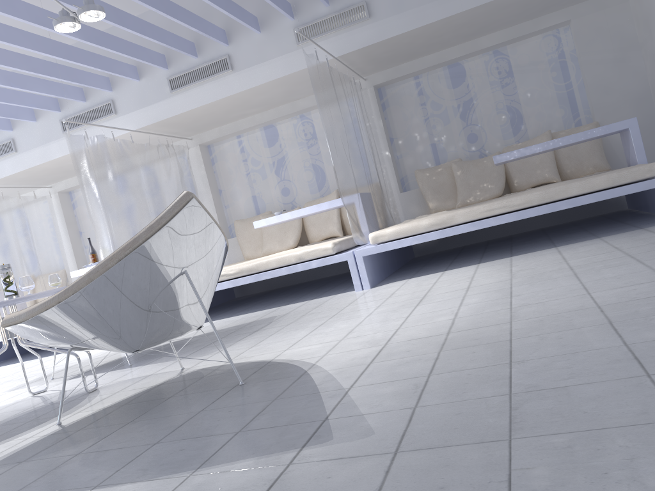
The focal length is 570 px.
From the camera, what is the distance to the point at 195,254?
7.30 feet

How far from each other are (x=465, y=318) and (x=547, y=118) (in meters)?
4.14

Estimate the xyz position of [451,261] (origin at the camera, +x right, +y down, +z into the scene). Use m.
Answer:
(1.03, 0.13, 4.68)

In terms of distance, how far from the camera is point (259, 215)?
6.60 m

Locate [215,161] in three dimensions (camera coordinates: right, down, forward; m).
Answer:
(-1.37, -1.03, 6.94)

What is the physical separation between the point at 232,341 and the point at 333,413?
73.4 inches

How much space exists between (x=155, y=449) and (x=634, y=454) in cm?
121

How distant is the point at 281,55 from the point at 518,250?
281cm

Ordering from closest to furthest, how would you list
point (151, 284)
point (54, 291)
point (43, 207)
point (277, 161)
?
point (151, 284) → point (54, 291) → point (277, 161) → point (43, 207)

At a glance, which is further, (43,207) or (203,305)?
(43,207)

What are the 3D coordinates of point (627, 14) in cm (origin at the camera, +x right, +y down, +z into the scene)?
(278, -214, 526)

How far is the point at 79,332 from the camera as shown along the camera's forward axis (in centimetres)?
207

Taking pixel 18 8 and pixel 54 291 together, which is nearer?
pixel 54 291

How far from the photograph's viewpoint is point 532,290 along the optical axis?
2524 millimetres

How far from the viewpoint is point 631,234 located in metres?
3.54

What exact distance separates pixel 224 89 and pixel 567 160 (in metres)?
3.35

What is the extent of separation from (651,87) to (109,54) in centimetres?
530

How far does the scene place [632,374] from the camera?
126 cm

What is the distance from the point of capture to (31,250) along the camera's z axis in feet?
22.9

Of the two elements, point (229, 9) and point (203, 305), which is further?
point (229, 9)

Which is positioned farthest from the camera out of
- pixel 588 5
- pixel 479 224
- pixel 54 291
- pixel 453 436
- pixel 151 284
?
pixel 588 5

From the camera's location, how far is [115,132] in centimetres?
593

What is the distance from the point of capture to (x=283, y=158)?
21.9 feet
